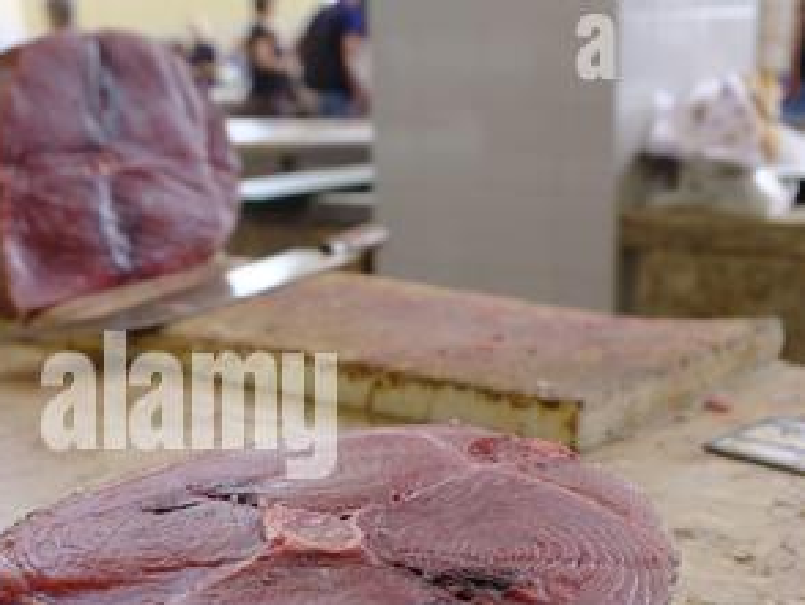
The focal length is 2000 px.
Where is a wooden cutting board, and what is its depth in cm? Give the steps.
Position in the image: (488, 357)
Edge pixels: (154, 335), (778, 357)
Apparent size = √((778 - 154)² + (357 - 335)²) = 624 px
Real size ≈ 49.0 cm
Distance = focal length · real size / apparent size = 2000 · 49.0 / 624 = 157.1 cm
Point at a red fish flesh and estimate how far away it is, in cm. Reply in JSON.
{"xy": [61, 173], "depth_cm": 182.8}
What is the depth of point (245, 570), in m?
1.098
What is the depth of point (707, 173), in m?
2.243
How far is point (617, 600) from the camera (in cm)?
107.4
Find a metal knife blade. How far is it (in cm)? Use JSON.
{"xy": [212, 291], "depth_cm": 182.3}
